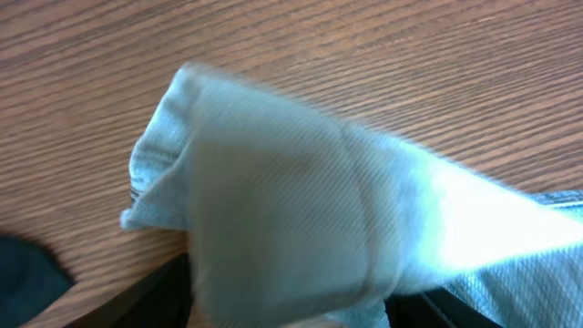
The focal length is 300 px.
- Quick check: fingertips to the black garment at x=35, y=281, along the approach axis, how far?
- ~2.0 cm
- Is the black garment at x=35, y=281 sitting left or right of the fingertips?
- left
